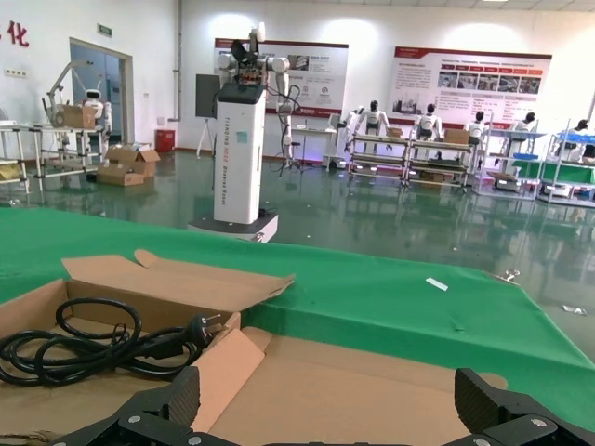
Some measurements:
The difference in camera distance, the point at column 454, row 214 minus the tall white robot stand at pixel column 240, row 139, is 1.99 m.
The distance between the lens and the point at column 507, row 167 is 5.76 m.
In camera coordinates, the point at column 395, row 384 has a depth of 0.40 m.
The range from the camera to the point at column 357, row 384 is 0.39 m.
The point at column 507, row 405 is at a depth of 0.12 m.
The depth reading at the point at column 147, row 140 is 6.57 m.
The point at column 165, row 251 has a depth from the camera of 0.74 m.
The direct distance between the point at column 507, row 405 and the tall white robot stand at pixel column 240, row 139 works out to 2.52 m.
